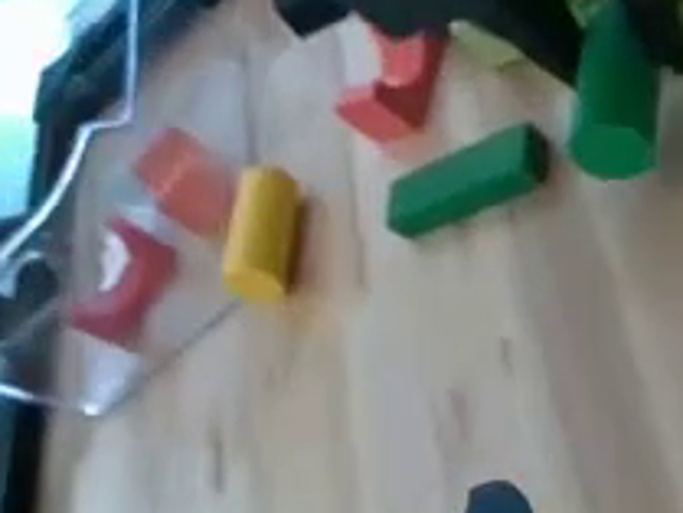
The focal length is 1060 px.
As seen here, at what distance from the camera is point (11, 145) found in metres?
0.801

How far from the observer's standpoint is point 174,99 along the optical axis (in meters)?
0.612

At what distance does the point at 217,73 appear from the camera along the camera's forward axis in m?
0.672

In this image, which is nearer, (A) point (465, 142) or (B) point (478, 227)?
(B) point (478, 227)

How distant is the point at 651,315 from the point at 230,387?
234mm

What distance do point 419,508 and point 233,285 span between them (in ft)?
0.566

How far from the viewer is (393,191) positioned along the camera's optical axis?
0.466 metres

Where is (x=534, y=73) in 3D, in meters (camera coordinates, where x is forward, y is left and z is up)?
(0.457, -0.084, 0.079)

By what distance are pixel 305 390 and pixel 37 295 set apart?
0.181 metres

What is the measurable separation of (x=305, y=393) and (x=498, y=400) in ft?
0.373

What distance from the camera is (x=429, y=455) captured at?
393 millimetres

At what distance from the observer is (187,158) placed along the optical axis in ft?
1.928

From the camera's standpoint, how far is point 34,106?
2.708 ft

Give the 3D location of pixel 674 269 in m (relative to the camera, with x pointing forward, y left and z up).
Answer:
(0.347, -0.112, -0.004)

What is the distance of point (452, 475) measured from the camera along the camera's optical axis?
379 millimetres

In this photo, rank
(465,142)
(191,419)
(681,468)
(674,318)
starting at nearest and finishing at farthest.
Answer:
(681,468), (674,318), (465,142), (191,419)

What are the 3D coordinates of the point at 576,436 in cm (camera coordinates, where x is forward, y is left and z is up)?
(34.5, -7.8, -6.0)

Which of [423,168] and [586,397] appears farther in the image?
[423,168]

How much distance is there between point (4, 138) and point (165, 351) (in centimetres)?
30.1

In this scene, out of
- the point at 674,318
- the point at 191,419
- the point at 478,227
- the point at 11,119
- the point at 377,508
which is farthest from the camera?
the point at 11,119

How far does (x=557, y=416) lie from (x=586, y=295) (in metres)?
0.046

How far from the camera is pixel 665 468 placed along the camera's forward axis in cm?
31.2

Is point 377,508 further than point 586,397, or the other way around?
point 377,508
